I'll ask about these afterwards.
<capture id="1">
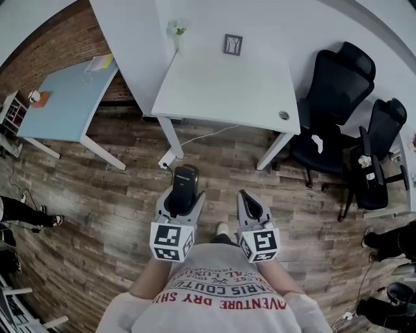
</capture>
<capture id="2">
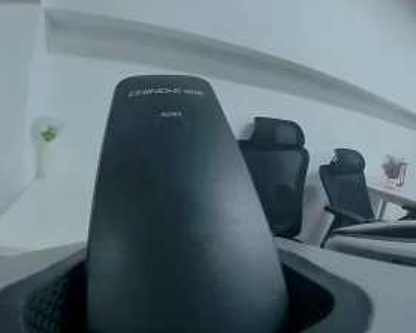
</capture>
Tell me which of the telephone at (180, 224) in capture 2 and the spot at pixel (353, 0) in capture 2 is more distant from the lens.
the spot at pixel (353, 0) in capture 2
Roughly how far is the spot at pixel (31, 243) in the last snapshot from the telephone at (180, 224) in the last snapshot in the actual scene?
1.9 ft
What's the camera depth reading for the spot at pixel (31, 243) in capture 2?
1.4 ft
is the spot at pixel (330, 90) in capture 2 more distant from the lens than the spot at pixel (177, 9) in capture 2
yes
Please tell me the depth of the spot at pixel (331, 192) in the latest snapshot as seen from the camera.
4.5 ft
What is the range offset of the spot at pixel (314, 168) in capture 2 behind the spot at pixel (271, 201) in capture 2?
1.2 ft
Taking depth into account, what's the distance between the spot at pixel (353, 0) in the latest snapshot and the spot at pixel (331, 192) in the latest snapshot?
4.7 ft
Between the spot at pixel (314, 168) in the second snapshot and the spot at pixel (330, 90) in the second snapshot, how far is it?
2.0 ft
